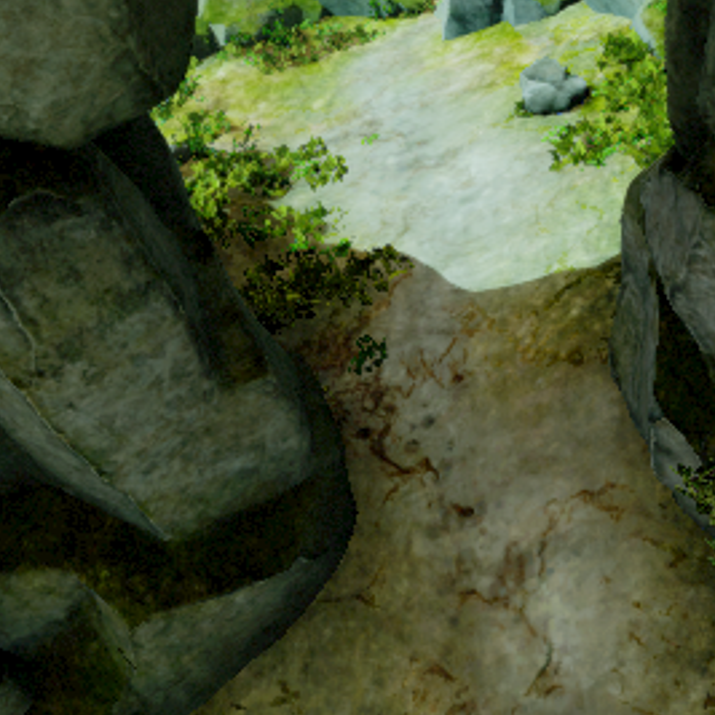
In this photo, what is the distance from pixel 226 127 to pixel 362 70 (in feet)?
13.0

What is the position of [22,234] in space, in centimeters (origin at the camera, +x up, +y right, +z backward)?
(112, -296, -733)

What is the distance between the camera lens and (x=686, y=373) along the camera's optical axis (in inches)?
304

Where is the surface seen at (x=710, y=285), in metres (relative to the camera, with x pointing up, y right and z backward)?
(0.65, 2.87, -7.13)

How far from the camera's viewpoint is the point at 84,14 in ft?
17.8

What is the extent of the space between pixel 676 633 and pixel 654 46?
31.7ft

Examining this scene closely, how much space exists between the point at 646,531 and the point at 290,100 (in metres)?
15.2

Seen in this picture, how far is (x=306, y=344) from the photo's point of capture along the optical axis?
13635 mm

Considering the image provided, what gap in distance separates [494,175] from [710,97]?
871 centimetres

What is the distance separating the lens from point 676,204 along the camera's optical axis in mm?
7205

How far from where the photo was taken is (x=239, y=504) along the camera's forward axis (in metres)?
10.9

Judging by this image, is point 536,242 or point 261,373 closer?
point 261,373

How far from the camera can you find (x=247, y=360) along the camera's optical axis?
32.7ft

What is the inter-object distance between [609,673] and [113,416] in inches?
232

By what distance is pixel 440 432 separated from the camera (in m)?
12.1

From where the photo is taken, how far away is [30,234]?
7.39 metres

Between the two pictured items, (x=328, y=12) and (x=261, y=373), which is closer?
(x=261, y=373)

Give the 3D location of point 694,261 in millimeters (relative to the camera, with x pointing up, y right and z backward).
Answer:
(847, 2752, -7120)

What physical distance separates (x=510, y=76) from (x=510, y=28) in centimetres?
304

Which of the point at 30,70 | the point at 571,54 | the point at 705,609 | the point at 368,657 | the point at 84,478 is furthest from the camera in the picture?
the point at 571,54

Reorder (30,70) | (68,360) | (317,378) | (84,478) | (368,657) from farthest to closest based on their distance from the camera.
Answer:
(317,378) > (368,657) > (84,478) > (68,360) > (30,70)

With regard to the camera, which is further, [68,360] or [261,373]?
[261,373]

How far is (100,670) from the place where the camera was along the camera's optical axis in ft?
35.6
